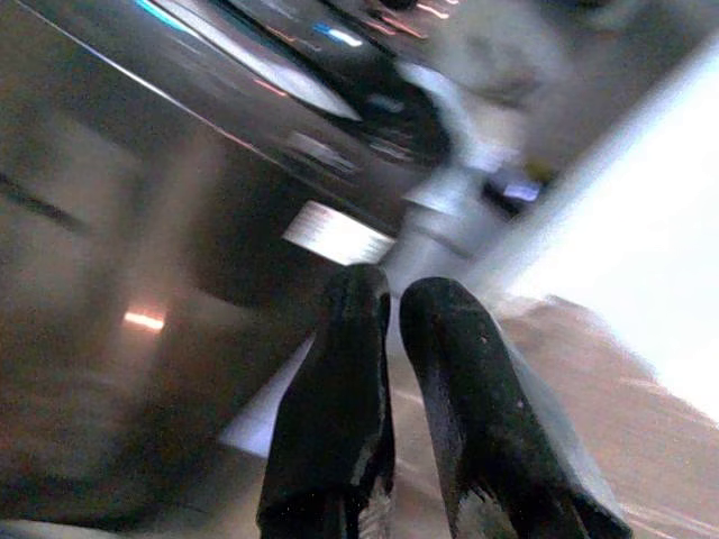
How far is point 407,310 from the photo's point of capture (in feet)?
0.301

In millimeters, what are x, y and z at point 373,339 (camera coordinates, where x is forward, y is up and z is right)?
(74, -12, 2)

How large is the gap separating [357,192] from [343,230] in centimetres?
3.2

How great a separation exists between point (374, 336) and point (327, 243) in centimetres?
28.7

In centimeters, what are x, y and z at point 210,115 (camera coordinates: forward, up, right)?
(30.4, 10.0, -10.0)

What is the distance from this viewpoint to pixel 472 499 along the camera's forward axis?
60 millimetres

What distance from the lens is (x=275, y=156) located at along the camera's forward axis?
0.323 meters

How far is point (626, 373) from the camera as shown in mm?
158

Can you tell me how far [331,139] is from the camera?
0.330 metres

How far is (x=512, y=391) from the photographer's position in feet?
0.202

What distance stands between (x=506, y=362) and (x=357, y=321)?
25 millimetres

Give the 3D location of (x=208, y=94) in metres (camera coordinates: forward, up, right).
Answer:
(0.297, 0.111, -0.099)

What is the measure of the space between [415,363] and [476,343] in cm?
2.0

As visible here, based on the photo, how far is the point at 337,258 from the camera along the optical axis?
366mm

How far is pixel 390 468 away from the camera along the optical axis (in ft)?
0.199

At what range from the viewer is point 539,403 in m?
0.062
